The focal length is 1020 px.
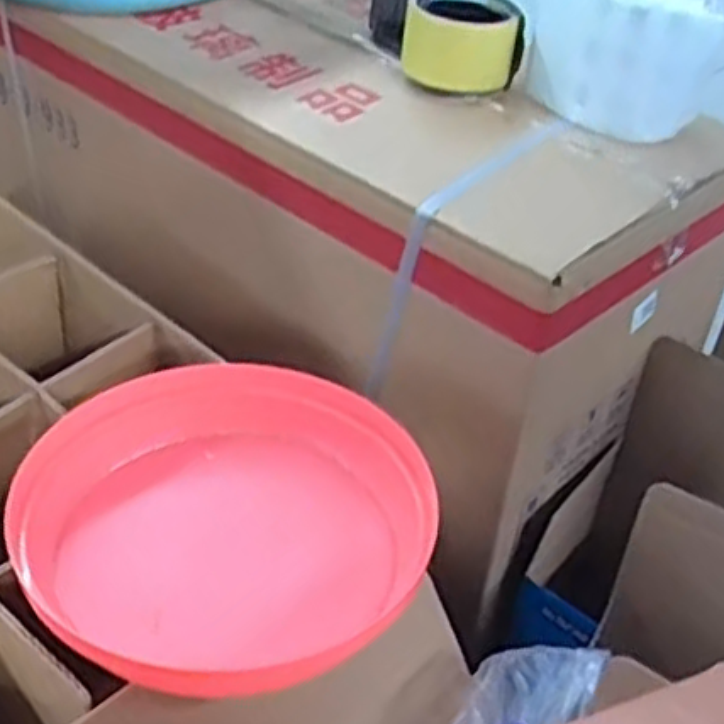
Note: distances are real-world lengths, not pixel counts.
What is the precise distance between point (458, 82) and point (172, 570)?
438 mm

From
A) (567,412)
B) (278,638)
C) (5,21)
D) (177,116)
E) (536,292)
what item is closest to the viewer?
(278,638)

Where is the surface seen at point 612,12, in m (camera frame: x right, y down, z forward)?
(0.173, -0.241, 0.711)

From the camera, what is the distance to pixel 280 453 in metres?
0.650

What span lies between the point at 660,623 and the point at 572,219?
11.62 inches

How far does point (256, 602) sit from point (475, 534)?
243 millimetres

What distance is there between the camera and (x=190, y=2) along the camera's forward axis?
89.3cm

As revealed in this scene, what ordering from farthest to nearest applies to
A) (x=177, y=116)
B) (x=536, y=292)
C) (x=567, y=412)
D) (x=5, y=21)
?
(x=5, y=21) → (x=177, y=116) → (x=567, y=412) → (x=536, y=292)

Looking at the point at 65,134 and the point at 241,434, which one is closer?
the point at 241,434

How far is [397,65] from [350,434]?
0.343 m

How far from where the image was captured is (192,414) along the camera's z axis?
648 mm

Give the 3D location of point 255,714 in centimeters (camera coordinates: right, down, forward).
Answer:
(-5.8, 19.0, 54.8)

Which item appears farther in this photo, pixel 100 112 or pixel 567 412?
pixel 100 112

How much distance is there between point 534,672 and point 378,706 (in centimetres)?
9.6

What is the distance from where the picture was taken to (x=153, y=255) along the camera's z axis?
95.3 cm

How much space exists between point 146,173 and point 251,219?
135 mm

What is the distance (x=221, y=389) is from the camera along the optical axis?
0.651 meters

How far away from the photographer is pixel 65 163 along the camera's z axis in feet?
3.210

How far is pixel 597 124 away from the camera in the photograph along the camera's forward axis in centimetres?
76.4

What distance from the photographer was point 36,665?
542 mm

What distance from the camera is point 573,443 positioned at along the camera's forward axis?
30.59 inches

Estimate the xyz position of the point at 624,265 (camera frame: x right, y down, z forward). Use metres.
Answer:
(0.177, -0.065, 0.689)

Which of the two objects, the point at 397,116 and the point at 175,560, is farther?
the point at 397,116
